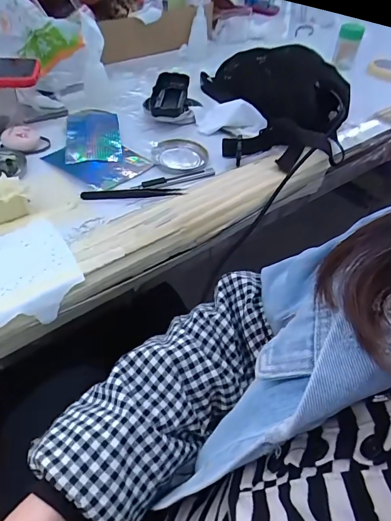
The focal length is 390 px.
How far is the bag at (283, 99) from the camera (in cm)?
62.8
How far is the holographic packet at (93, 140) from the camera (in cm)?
58.7
